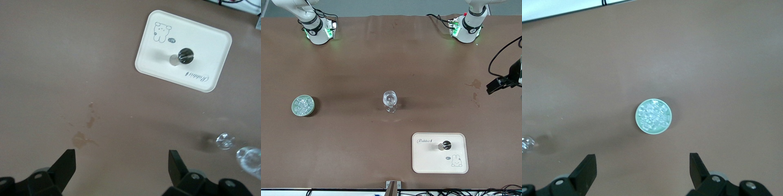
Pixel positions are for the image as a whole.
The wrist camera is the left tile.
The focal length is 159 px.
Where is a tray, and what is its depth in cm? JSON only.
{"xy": [212, 45], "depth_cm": 56.3}
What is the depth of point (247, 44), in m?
0.564
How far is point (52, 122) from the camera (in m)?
0.608
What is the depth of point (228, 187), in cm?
9.2
